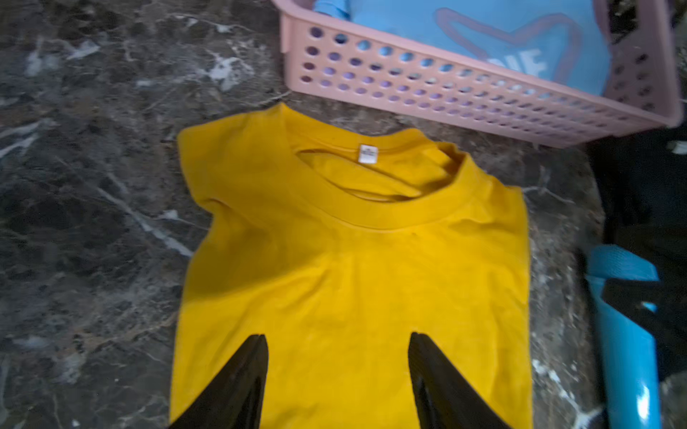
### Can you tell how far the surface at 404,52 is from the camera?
14.7 centimeters.

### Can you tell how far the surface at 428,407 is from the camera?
7.8 centimeters.

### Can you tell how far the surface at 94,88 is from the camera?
16.8 centimeters.

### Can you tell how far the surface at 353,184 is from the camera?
19.6 centimeters.

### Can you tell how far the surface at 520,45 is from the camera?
19.5 centimeters.

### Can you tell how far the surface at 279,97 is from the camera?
20.1 centimeters.

